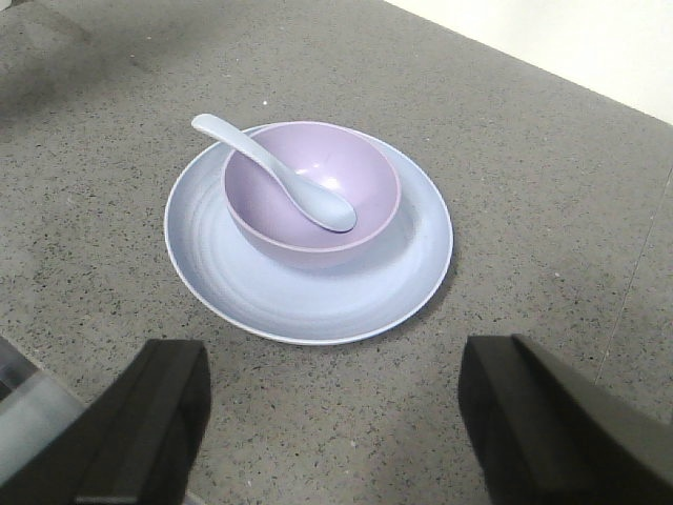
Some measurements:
the spot at (423, 248) vs the spot at (277, 455) farther: The spot at (423, 248).
the spot at (327, 93) vs the spot at (381, 283) farther: The spot at (327, 93).
the spot at (27, 112) vs the spot at (156, 422) farther: The spot at (27, 112).
distance camera to the spot at (229, 21): 64.2 cm.
the spot at (27, 112) distance from the spot at (229, 21): 26.1 cm.
